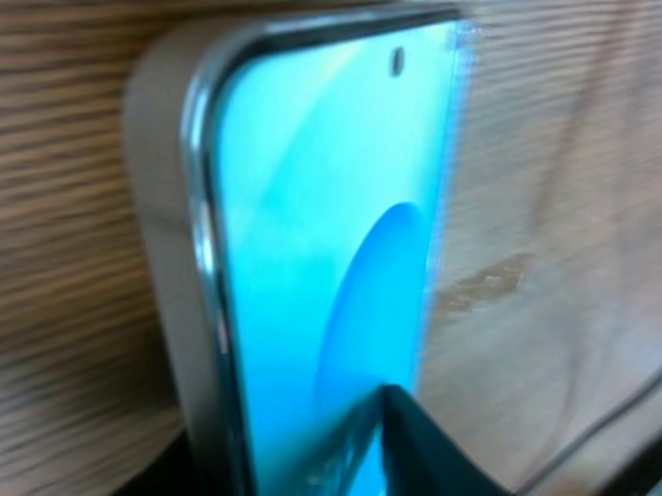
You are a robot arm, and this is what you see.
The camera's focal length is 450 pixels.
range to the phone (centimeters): 6.1
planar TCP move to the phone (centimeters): left 0.3 / up 5.3
